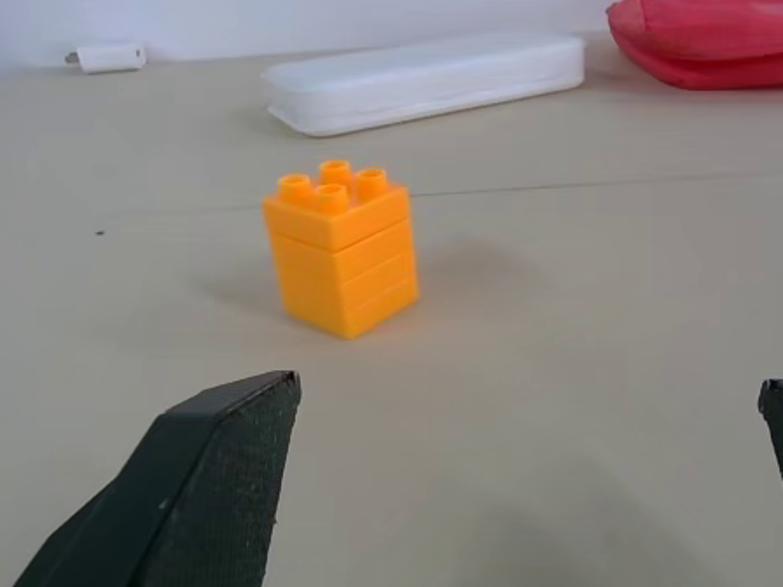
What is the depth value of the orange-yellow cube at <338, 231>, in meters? 0.192 m
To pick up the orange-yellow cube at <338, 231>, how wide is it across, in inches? 1.7 in
